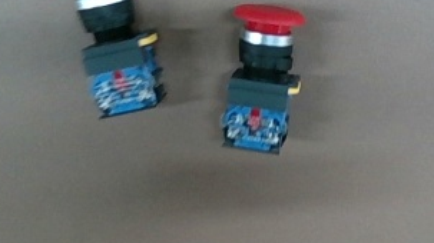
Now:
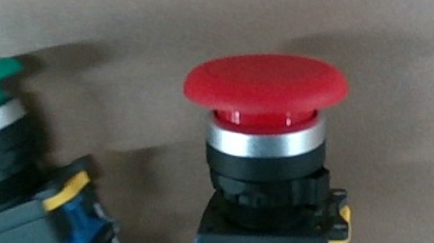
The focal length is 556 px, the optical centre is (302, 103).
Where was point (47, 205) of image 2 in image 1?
[140, 42]
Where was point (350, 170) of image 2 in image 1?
[293, 54]
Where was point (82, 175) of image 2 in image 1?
[155, 34]
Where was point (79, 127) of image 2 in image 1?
[153, 12]
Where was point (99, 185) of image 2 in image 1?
[158, 45]
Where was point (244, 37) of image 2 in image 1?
out of view
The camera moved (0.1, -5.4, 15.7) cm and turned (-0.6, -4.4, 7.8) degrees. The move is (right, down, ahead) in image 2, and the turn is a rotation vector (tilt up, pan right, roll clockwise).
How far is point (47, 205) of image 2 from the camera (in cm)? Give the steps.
Match in image 1: (140, 42)
Lens distortion: small
Corrected for the turn = (140, 42) rotated by (0.6, 4.4, -7.8) degrees = (178, 57)
Parallax in y = 57 - 205 = -148 px
Pixels from centre = 57 - 103 = -46 px
Depth = (focal length · move down - pixels from centre · move ahead) / parallax = (556 · (-5.4) - (-46) · 15.7) / (-148) = (-3002.4 - (-722.2)) / (-148) = -2280.2 / (-148) = 15.4 cm
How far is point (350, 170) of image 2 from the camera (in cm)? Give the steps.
Match in image 1: (293, 54)
Lens distortion: small
Corrected for the turn = (293, 54) rotated by (0.6, 4.4, -7.8) degrees = (329, 47)
Parallax in y = 47 - 170 = -123 px
Pixels from centre = 47 - 103 = -56 px
Depth = (focal length · move down - pixels from centre · move ahead) / parallax = (556 · (-5.4) - (-56) · 15.7) / (-123) = (-3002.4 - (-879.2)) / (-123) = -2123.2 / (-123) = 17.3 cm
